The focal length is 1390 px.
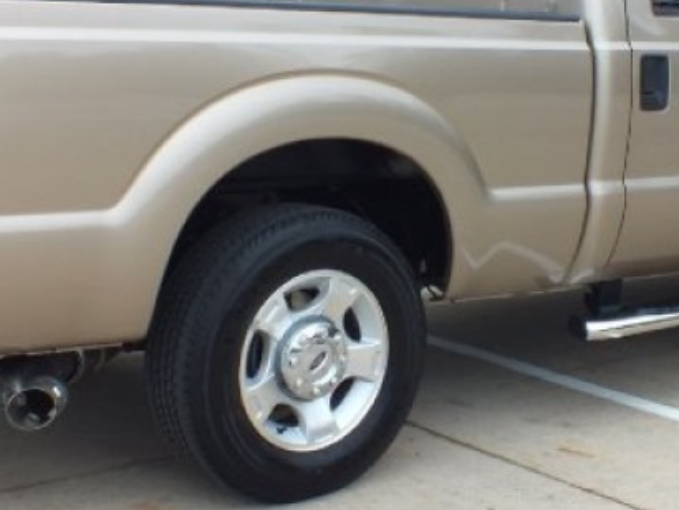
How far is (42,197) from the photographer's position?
138 inches

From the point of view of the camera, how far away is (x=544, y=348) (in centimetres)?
603

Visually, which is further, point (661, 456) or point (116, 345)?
point (661, 456)

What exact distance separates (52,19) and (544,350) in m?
3.16

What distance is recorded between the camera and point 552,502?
420 centimetres

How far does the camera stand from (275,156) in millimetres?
4104

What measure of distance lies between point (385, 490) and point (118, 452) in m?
0.96

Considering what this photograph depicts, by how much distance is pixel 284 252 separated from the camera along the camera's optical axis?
391 cm

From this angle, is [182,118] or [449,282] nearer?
[182,118]

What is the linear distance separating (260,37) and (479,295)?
1242mm

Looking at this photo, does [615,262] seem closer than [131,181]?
No

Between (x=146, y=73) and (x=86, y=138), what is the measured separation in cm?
23

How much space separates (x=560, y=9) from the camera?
15.3ft

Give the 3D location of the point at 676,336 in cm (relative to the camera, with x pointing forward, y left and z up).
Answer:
(630, -155, -38)

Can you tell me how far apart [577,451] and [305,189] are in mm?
1287

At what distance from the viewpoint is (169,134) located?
3685 mm

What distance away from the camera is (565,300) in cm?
694

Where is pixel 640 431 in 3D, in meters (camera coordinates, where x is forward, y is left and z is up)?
(4.89, -1.07, -0.63)

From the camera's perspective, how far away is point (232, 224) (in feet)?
13.1

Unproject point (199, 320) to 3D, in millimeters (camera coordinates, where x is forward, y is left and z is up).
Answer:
(3814, 379, -178)

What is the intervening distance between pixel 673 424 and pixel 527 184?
3.73 ft
